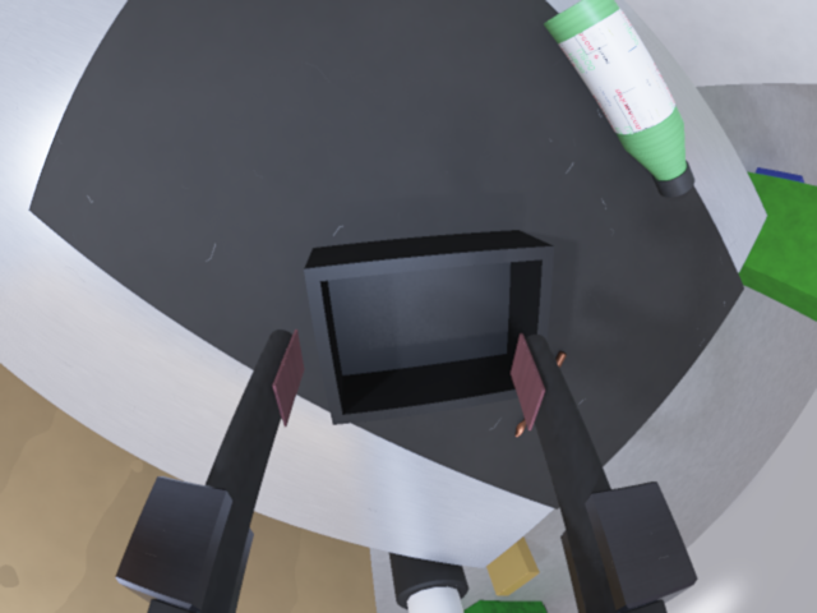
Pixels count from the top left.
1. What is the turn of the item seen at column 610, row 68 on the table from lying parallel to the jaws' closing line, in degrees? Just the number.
48
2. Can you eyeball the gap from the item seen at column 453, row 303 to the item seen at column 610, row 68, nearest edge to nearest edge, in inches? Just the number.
3.6
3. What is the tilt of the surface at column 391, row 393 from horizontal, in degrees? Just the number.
90
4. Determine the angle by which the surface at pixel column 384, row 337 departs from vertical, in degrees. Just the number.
90
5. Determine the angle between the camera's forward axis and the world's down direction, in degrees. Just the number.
23
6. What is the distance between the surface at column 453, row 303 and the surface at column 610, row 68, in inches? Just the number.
6.9
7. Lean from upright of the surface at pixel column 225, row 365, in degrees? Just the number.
90
